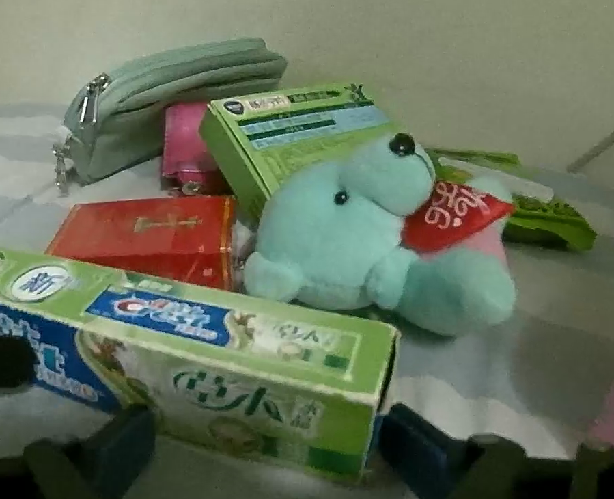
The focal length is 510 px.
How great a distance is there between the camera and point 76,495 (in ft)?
0.217

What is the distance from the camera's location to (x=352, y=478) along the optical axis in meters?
0.134

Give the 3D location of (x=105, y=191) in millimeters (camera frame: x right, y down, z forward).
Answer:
(-130, -40, 315)

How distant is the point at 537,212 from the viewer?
260 millimetres

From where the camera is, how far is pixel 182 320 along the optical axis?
134 millimetres

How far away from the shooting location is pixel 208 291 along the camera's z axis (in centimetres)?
14.5

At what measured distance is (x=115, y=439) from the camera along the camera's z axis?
10.1 centimetres

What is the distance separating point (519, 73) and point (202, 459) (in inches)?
15.16

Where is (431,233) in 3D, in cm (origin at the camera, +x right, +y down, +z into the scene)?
(4.5, -0.6, 17.9)

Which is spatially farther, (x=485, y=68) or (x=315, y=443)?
(x=485, y=68)

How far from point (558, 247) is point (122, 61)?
0.452 meters

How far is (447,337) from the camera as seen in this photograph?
0.197m

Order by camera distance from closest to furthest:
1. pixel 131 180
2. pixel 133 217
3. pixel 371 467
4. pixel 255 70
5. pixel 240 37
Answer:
pixel 371 467
pixel 133 217
pixel 131 180
pixel 255 70
pixel 240 37

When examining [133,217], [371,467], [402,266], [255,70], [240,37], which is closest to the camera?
[371,467]

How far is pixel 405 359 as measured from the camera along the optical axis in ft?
0.607

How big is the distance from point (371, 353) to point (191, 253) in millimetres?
112

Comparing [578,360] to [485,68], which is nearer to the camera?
[578,360]

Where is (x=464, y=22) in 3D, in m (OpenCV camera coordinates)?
(0.132, -0.189, 0.381)

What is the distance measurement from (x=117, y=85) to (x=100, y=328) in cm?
19.3

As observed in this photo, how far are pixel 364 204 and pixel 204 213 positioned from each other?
0.087 meters

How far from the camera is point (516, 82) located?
1.281 ft

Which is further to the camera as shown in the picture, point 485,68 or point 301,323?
point 485,68

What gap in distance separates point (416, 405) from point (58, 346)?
119mm
